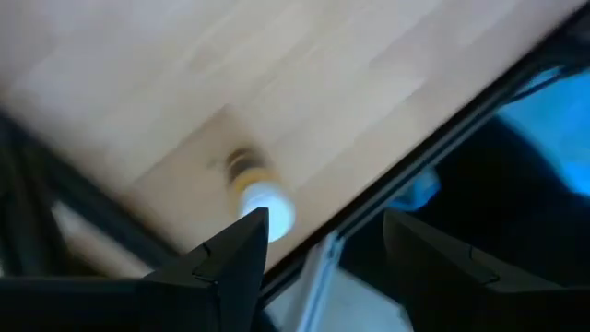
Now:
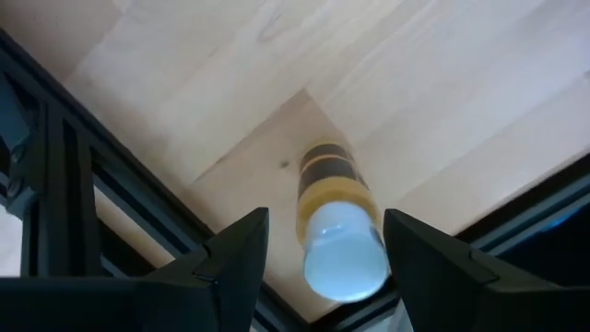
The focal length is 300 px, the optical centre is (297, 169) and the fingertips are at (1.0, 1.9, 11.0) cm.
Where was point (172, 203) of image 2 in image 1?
[114, 204]
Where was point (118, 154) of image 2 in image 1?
[62, 168]
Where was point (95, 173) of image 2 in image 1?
[47, 186]
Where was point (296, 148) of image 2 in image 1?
[220, 152]
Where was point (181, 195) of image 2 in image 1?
[118, 196]
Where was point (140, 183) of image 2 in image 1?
[83, 189]
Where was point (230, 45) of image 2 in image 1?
[165, 72]
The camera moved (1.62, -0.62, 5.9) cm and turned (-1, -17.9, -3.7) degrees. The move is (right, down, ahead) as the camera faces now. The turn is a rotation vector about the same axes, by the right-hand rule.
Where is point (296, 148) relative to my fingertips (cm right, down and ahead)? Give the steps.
Match in image 1: (220, 152)
Lens distortion: small
Corrected for the turn = (220, 152) rotated by (1, 17.9, 3.7) degrees = (317, 145)
Shift in x = 317 − 296 = 21 px
Pixels from centre = 317 − 297 = 20 px
Depth = (focal length × move right − pixels from centre × move ahead) / shift = (300 × 1.62 − 20 × 5.9) / 21 = (486 − 118) / 21 = 368 / 21 = 17.5 cm
Right of the camera = (x − centre x) × depth / focal length = (296 − 297) × 17.5 / 300 = -0.1 cm
Down from the camera = (y − centre y) × depth / focal length = (148 − 169) × 17.5 / 300 = -1.2 cm
From the fingertips = (right, down, depth) − fingertips = (-0.1, -1.2, 17.5) − (1.0, 1.9, 11.0) = (-1.1, -3.1, 6.5) cm
Would the fingertips close on that exact spot? no
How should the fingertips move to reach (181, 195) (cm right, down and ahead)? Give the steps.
Match in image 1: (118, 196)
Lens distortion: small
Corrected for the turn = (118, 196) rotated by (1, 17.9, 3.7) degrees = (227, 180)
Shift in x = 227 − 181 = 46 px
Pixels from centre = 227 − 297 = -70 px
Depth = (focal length × move right − pixels from centre × move ahead) / shift = (300 × 1.62 − (-70) × 5.9) / 46 = (486 − (-413)) / 46 = 899 / 46 = 19.5 cm
Right of the camera = (x − centre x) × depth / focal length = (181 − 297) × 19.5 / 300 = -7.5 cm
Down from the camera = (y − centre y) × depth / focal length = (195 − 169) × 19.5 / 300 = 1.7 cm
From the fingertips = (right, down, depth) − fingertips = (-7.5, 1.7, 19.5) − (1.0, 1.9, 11.0) = (-8.5, -0.2, 8.5) cm
Would the fingertips close on that exact spot? no
